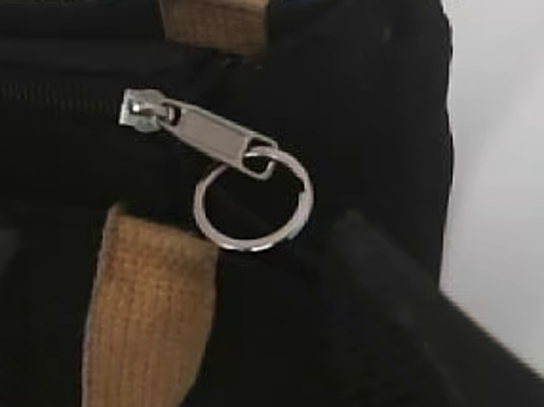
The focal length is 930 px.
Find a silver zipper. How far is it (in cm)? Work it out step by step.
Pixel: (149, 111)
Edge pixels: (180, 102), (284, 240)
Span in the image = √((284 - 180)² + (240 - 102)²) = 173 px
Physical span ≈ 3.5 cm
Depth = focal length · physical span / span in the image = 930 · 3.5 / 173 = 18.8 cm
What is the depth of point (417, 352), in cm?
8.8
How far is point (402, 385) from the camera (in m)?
0.088
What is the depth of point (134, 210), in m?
0.191
